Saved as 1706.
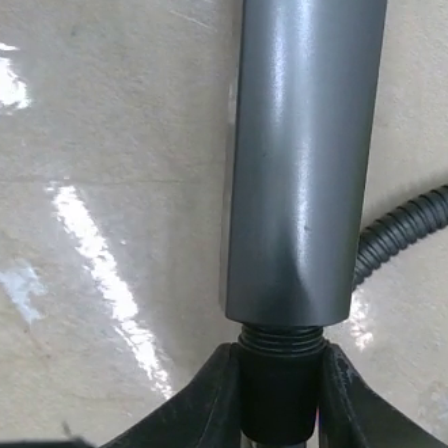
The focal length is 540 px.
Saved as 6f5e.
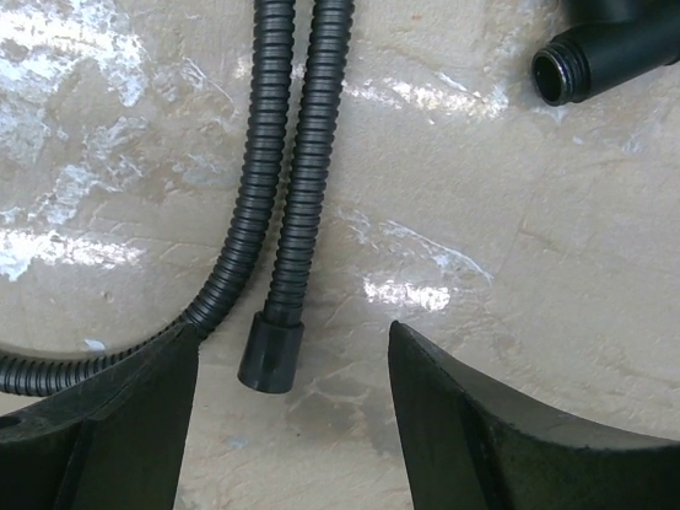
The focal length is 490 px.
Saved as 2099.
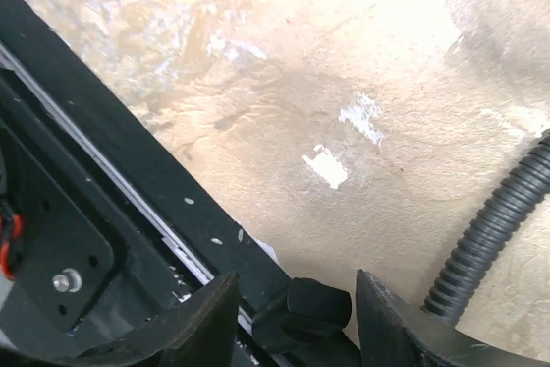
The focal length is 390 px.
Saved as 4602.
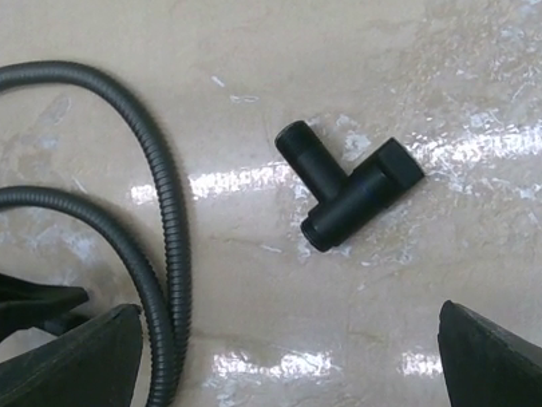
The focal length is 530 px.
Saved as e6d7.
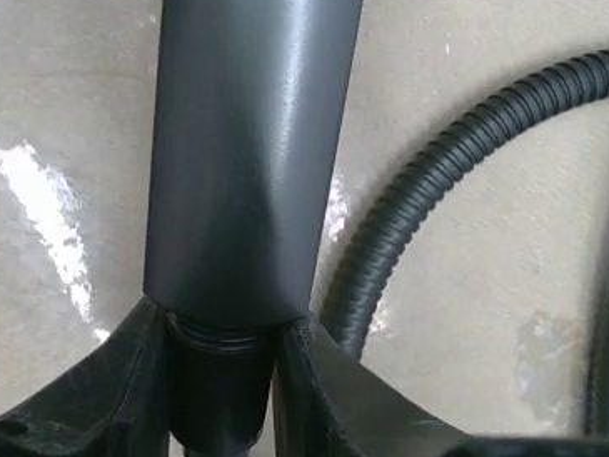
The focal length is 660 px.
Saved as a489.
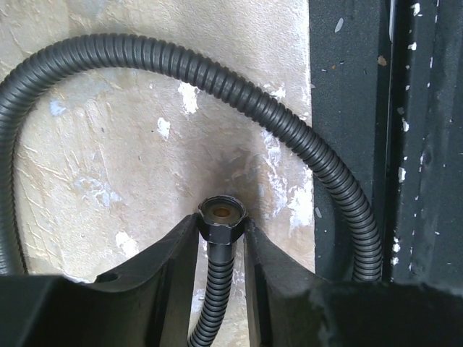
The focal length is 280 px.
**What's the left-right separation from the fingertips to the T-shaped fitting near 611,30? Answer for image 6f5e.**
0.099 m to the right.

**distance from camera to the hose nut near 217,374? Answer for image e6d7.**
0.128 m.

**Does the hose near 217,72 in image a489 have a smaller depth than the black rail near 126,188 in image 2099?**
Yep.

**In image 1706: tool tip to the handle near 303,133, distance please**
0.063 m.

